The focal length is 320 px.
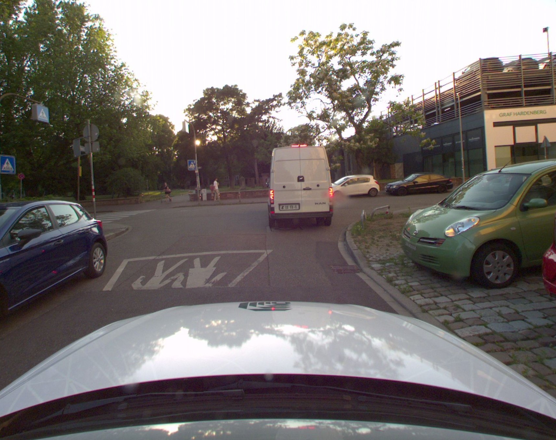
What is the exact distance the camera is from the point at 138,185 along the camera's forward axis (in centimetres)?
2708

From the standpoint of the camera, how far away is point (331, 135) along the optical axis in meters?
23.5

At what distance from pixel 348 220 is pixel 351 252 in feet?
17.5

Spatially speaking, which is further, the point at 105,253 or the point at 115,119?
the point at 115,119

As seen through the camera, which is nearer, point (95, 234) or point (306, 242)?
point (95, 234)

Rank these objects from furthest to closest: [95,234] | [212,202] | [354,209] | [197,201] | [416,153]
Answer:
[416,153] > [197,201] > [212,202] > [354,209] > [95,234]

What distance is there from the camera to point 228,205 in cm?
2094

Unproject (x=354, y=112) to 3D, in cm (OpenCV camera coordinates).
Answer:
(584, -822, 2410)

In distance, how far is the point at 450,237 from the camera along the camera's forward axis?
4485 mm

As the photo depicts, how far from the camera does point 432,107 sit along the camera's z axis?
36.3 m

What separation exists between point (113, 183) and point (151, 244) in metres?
21.9

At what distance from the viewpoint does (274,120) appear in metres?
60.3

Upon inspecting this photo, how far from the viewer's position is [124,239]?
977 centimetres

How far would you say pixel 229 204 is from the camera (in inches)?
883

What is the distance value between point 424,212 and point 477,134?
25230mm

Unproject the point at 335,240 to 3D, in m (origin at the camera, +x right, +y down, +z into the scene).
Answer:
(1.44, 0.49, 8.32)

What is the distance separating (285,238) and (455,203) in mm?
4373

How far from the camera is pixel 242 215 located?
577 inches

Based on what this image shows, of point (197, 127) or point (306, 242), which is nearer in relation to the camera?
point (306, 242)

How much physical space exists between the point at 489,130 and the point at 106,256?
28024 mm

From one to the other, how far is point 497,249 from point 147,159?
37.6m

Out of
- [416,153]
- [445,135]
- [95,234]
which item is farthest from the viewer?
[416,153]

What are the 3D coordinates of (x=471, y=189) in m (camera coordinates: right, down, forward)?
(3.03, -0.49, 5.16)
